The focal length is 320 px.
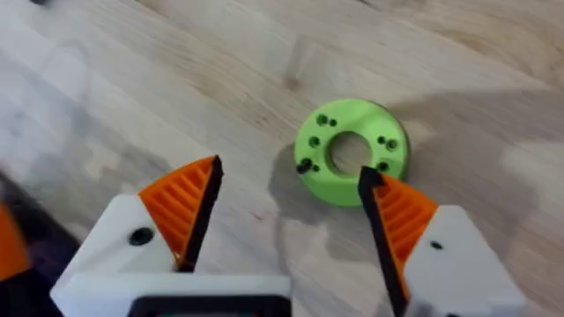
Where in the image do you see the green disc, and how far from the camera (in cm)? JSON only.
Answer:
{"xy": [347, 123], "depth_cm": 25.1}

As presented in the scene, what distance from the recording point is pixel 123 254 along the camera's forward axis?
0.440 feet

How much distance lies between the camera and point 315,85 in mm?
277

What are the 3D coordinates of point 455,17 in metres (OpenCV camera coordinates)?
(0.124, -0.100, 0.236)

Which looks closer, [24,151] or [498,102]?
[498,102]

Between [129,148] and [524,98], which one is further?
[129,148]

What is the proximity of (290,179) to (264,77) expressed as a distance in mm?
95

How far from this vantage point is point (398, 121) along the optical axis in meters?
0.26

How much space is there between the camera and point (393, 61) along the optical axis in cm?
25.3

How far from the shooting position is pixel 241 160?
0.31 m

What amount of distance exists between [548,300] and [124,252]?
0.933ft

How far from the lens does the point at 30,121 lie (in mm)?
409

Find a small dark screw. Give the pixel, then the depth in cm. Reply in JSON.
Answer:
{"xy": [303, 165], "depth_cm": 26.2}

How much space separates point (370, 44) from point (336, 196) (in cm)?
12.6

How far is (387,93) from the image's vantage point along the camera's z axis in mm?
257

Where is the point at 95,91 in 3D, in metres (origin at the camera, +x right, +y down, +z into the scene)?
(-0.216, -0.071, 0.366)

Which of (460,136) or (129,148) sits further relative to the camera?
(129,148)

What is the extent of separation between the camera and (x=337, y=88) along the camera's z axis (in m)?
0.27
